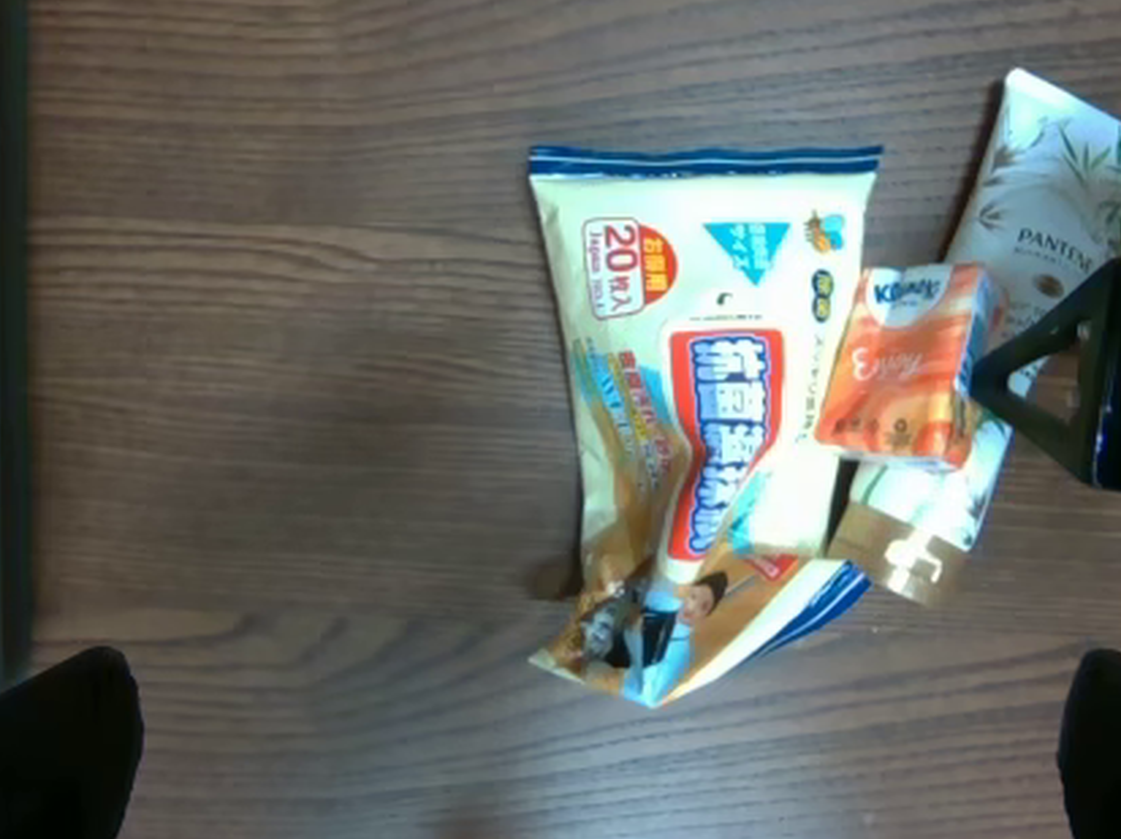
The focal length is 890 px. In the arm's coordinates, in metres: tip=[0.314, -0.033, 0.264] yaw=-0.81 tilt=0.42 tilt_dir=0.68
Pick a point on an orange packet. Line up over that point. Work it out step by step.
Orange packet: at (897, 408)
Where the gripper would land: (556, 446)
Offset right in the image ≈ 0.125 m
Offset up in the image ≈ 0.019 m
Image right, in the arm's axes = (cos(yaw), sin(yaw)) = (cos(-0.81), sin(-0.81)) = (0.689, -0.724)
Image up, in the arm's axes = (-sin(yaw), cos(yaw)) = (0.724, 0.689)
Move = offset right × image right + offset up × image up = 0.125 × (0.689, -0.724) + 0.019 × (0.724, 0.689) = (0.100, -0.077) m
Target = tip + move = (0.314, -0.033) + (0.100, -0.077) = (0.414, -0.110) m
Distance to move = √(0.100² + (-0.077)²) = 0.126 m
Lined up to begin with (within 0.02 m)? 0.126 ≥ 0.02, so no
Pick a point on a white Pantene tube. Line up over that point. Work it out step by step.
White Pantene tube: at (1073, 172)
Where the gripper would land: (556, 446)
Offset right in the image ≈ 0.200 m
Offset up in the image ≈ 0.112 m
Image right, in the arm's axes = (cos(yaw), sin(yaw)) = (cos(-0.81), sin(-0.81)) = (0.689, -0.724)
Image up, in the arm's axes = (-sin(yaw), cos(yaw)) = (0.724, 0.689)
Move = offset right × image right + offset up × image up = 0.200 × (0.689, -0.724) + 0.112 × (0.724, 0.689) = (0.219, -0.068) m
Target = tip + move = (0.314, -0.033) + (0.219, -0.068) = (0.533, -0.101) m
Distance to move = √(0.219² + (-0.068)²) = 0.229 m
Lined up to begin with (within 0.02 m)? 0.229 ≥ 0.02, so no
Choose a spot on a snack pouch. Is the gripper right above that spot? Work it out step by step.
Snack pouch: at (704, 240)
Where the gripper would land: (556, 446)
Offset right in the image ≈ 0.053 m
Offset up in the image ≈ 0.081 m
Image right, in the arm's axes = (cos(yaw), sin(yaw)) = (cos(-0.81), sin(-0.81)) = (0.689, -0.724)
Image up, in the arm's axes = (-sin(yaw), cos(yaw)) = (0.724, 0.689)
Move = offset right × image right + offset up × image up = 0.053 × (0.689, -0.724) + 0.081 × (0.724, 0.689) = (0.095, 0.017) m
Target = tip + move = (0.314, -0.033) + (0.095, 0.017) = (0.409, -0.016) m
Distance to move = √(0.095² + 0.017²) = 0.097 m
Lined up (within 0.02 m)? 0.097 ≥ 0.02, so no
